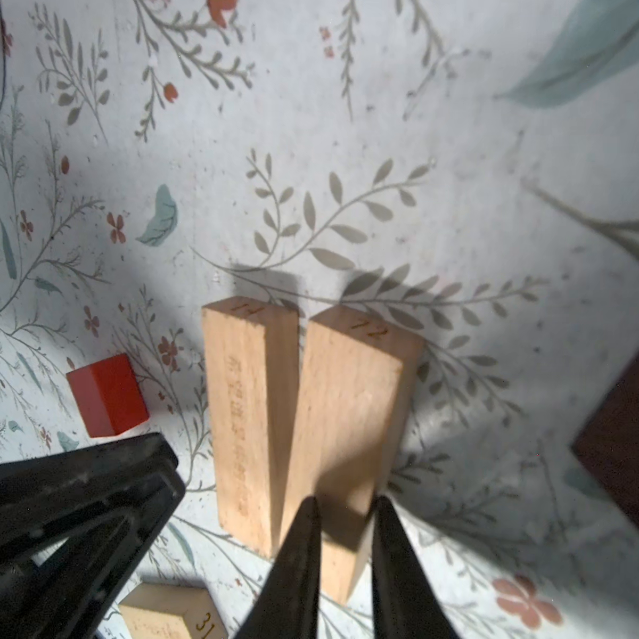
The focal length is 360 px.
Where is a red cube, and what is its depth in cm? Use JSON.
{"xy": [104, 384], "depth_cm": 14.9}
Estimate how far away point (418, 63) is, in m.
0.072
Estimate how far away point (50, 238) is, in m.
0.171
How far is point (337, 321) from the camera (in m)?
0.084
